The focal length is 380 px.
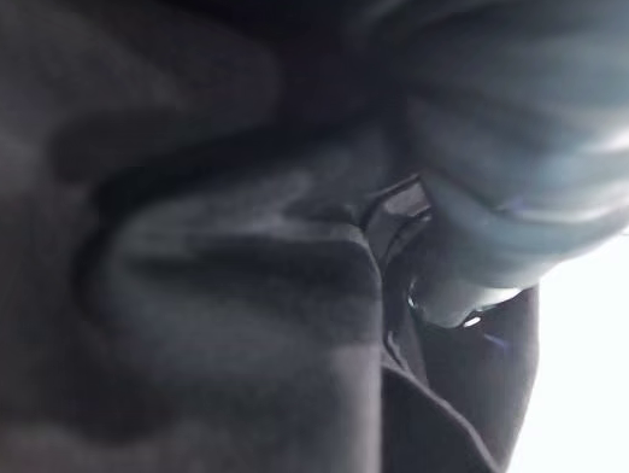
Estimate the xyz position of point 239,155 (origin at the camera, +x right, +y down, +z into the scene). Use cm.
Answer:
(-1.4, -1.5, 7.2)

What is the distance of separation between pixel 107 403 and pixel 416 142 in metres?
0.068

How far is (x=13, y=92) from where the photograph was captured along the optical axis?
65 mm

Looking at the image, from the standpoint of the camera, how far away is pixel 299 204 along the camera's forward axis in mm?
74

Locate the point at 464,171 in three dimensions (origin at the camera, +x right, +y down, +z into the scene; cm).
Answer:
(2.7, -1.2, 6.8)

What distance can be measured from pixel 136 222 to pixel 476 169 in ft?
0.196

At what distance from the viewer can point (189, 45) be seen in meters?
0.073

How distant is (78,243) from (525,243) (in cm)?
8.3

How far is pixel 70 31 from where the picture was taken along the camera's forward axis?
68mm

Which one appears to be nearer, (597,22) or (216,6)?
(597,22)

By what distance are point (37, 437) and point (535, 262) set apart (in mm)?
91

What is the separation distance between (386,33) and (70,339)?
0.070 metres

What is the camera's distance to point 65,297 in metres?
0.063

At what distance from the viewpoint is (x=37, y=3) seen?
0.214 ft

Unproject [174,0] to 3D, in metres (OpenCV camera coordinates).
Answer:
(-0.025, -0.042, 0.071)

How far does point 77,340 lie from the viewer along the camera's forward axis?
0.200 ft

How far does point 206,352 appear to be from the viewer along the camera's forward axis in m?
0.061

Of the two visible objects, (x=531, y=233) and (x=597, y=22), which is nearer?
(x=597, y=22)

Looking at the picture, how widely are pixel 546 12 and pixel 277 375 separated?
0.206 ft

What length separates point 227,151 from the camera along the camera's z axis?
2.84 inches

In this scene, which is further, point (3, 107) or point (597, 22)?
point (3, 107)
